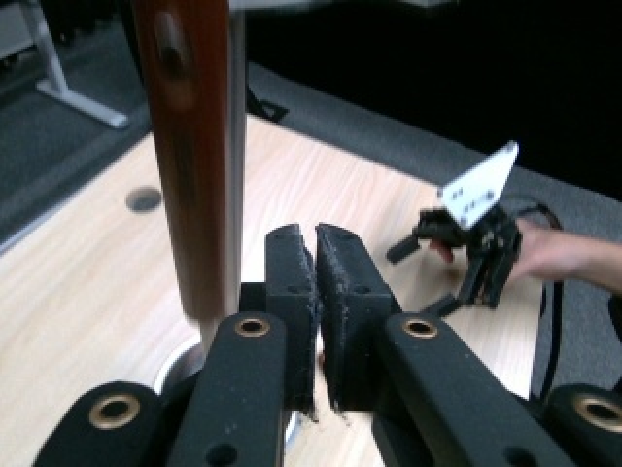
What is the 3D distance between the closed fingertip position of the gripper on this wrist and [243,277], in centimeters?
40.4

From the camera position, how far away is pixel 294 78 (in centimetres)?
175.2

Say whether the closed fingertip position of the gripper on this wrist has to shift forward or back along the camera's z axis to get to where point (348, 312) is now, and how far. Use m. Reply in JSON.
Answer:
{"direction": "back", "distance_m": 0.036}

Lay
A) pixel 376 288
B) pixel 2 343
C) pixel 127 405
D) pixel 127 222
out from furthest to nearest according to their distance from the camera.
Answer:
pixel 127 222, pixel 2 343, pixel 376 288, pixel 127 405

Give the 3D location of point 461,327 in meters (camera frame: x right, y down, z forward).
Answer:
(0.173, 0.109, 0.506)

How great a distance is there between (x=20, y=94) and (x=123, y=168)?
5.334 ft

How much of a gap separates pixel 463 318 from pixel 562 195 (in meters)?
1.441

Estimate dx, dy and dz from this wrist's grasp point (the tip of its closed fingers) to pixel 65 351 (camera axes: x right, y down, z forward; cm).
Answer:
(-25.6, 11.6, 30.3)

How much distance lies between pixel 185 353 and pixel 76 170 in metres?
1.370

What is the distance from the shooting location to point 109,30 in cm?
221.0

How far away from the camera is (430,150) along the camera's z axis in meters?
1.694

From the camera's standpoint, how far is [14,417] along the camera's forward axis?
370 millimetres

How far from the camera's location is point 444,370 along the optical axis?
0.204 ft

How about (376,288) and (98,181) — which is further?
(98,181)

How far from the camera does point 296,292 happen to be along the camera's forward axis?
0.261 feet

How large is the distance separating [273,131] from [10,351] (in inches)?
18.93

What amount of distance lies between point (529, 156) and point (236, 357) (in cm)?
164.5

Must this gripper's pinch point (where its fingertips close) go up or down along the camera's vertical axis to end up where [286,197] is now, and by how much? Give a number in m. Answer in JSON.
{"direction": "up", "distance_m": 0.059}

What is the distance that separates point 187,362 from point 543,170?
146.9 centimetres

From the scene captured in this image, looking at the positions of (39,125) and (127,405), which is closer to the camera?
(127,405)

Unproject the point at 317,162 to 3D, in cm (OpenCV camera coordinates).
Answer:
(0.9, -11.1, 66.3)

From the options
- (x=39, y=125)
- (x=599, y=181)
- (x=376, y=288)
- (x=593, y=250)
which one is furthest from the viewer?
(x=39, y=125)

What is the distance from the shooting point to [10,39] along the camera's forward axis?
5.020ft

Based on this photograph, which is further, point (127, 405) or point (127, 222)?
point (127, 222)

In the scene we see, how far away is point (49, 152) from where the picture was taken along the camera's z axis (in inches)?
61.16

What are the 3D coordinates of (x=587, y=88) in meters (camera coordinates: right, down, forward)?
(0.781, -0.411, 1.265)

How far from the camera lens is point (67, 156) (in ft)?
5.091
